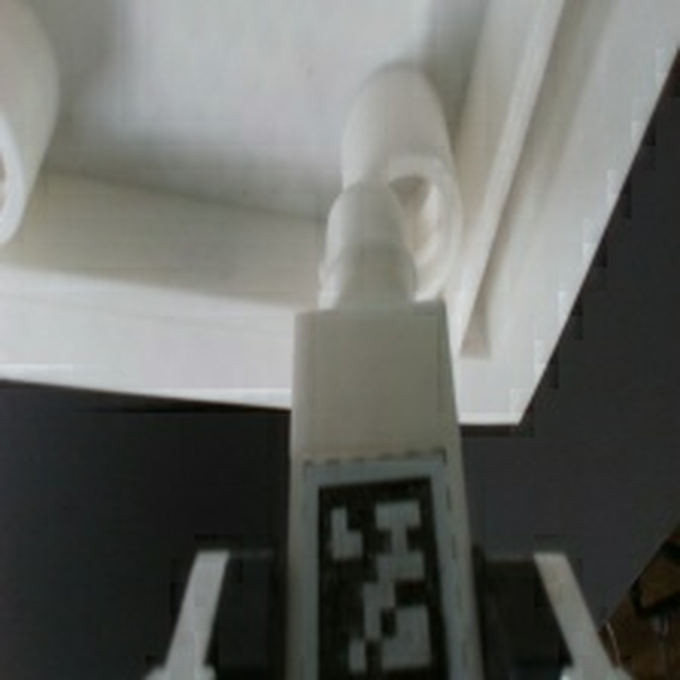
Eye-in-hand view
- Give me the depth of the held leg near 380,396.
(A) 8.1 centimeters (B) 11.6 centimeters
- A
- what depth is the spot at pixel 186,207 at
(A) 21.8 centimeters (B) 32.2 centimeters (C) 14.7 centimeters (D) 47.6 centimeters
- C
- What's the camera's distance to the panel near 183,274?
(A) 13.8 centimeters (B) 45.4 centimeters (C) 25.0 centimeters (D) 7.6 centimeters
- A
- the depth at the spot at pixel 478,447?
(A) 22.5 centimeters (B) 41.8 centimeters
- A
- Between the spot at pixel 602,505 and the spot at pixel 405,338, which is at greater depth?
(A) the spot at pixel 405,338 (B) the spot at pixel 602,505
- B
- Estimate how far from the lens the spot at pixel 10,614 is.
(A) 52.4 centimeters (B) 26.0 centimeters
- B
- Estimate the distance from the camera to the spot at pixel 168,125.
(A) 8.5 centimeters (B) 14.2 centimeters
- B
- what is distance between the held leg near 380,396 and the panel near 183,274
(A) 7.9 centimeters (B) 4.1 centimeters
- A
